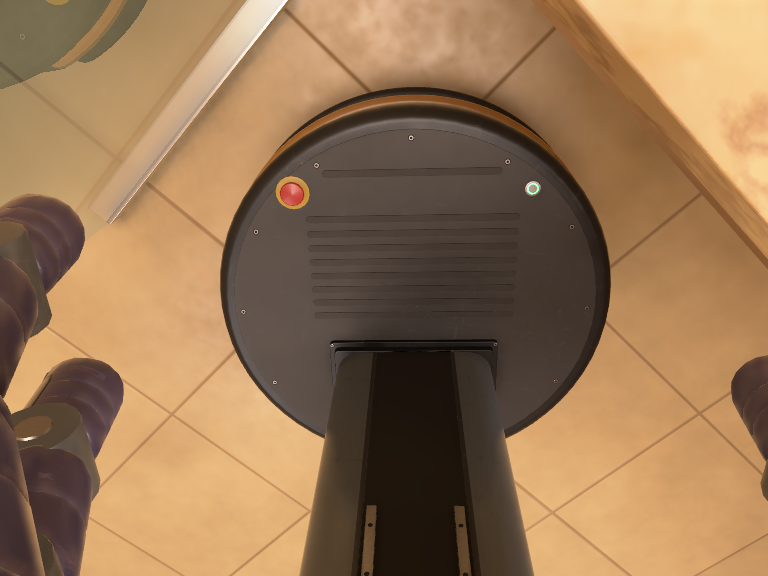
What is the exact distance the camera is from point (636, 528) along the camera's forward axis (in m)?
1.472

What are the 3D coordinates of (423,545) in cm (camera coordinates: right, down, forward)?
(3.9, 25.7, 62.8)

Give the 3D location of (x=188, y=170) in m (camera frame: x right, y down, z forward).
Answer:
(-0.354, -0.213, 1.137)

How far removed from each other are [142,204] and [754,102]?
110.3 cm

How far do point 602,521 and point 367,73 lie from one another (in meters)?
1.130

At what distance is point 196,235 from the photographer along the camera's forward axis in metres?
1.191

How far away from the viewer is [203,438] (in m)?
1.403

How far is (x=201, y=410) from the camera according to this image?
1.369 meters

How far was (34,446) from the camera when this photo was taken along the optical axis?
0.130 meters

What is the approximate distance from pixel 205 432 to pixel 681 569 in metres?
1.182

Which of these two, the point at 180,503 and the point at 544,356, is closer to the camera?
the point at 544,356

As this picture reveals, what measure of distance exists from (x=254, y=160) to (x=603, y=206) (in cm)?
63.4

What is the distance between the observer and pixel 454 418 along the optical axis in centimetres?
81.0

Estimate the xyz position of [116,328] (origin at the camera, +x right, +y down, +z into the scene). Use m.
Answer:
(-0.548, 0.083, 1.287)

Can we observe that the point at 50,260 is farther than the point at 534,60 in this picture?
No

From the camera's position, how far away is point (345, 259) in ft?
3.006

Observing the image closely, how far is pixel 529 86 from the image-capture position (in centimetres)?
105.2

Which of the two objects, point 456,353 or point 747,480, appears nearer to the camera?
point 456,353

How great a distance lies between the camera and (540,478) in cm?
141.7

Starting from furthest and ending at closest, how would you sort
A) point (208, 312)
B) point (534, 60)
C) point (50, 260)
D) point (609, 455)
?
point (609, 455) → point (208, 312) → point (534, 60) → point (50, 260)

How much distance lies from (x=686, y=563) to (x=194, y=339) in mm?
1270

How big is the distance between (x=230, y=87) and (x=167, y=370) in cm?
60.8

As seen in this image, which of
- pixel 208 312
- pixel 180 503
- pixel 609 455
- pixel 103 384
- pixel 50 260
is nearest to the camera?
pixel 50 260
